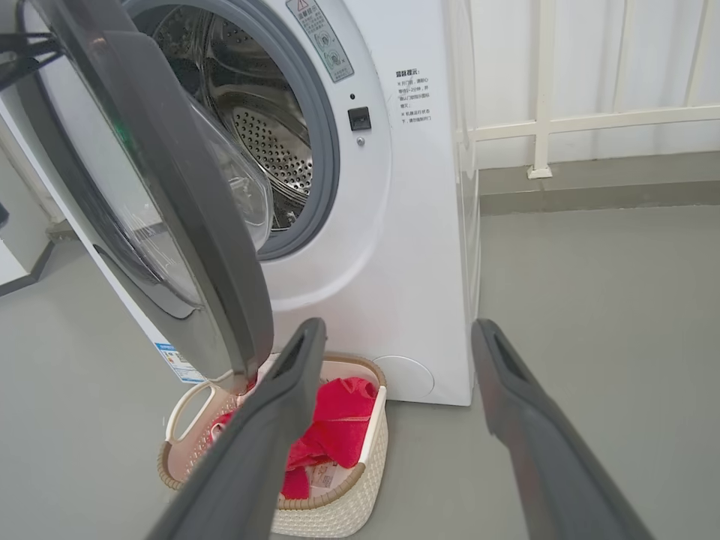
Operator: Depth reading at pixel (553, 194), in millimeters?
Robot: Approx. 1121 mm
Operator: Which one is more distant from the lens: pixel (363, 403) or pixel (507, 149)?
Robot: Pixel (507, 149)
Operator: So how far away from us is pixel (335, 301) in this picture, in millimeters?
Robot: Approx. 528 mm
